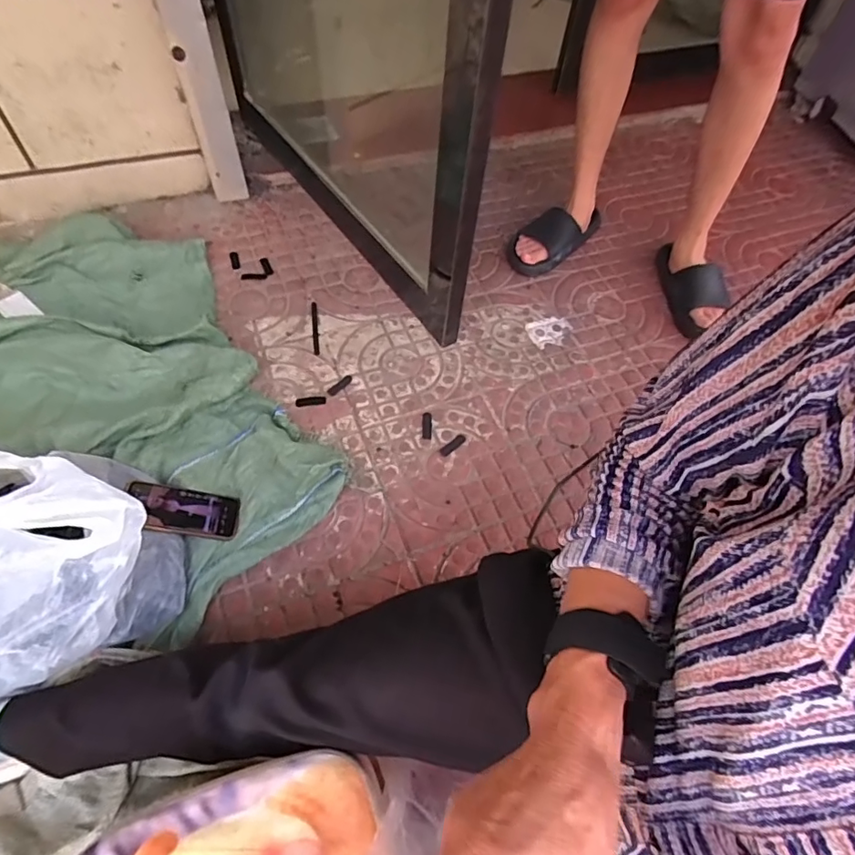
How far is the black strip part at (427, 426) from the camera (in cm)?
96.1
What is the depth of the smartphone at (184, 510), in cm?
80.2
